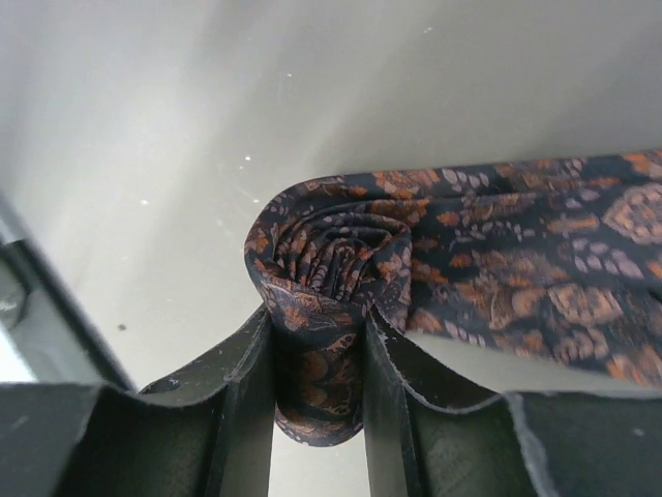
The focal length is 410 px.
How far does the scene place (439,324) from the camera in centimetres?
16.7

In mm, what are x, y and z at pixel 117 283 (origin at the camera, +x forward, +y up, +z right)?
(292, -23, -155)

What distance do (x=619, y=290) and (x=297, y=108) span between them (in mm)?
138

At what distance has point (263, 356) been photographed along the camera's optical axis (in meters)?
0.092

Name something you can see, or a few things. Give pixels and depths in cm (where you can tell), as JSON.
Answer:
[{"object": "paisley necktie", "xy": [497, 259], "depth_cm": 14.3}, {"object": "coiled paisley tie", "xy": [497, 280]}]

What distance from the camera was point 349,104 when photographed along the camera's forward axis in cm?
16.3

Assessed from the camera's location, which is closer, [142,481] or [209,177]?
[142,481]

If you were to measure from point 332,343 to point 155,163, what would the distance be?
176 mm

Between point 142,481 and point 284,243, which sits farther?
point 284,243

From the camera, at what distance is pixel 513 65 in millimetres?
130

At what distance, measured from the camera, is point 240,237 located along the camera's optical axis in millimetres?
215

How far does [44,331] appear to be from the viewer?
368 mm

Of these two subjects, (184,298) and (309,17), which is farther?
(184,298)

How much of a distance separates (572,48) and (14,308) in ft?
1.505

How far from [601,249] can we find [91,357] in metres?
0.369

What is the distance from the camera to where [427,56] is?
143mm

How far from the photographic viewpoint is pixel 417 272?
0.164m

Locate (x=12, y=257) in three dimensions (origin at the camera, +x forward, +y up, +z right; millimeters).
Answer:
(361, -5, -287)
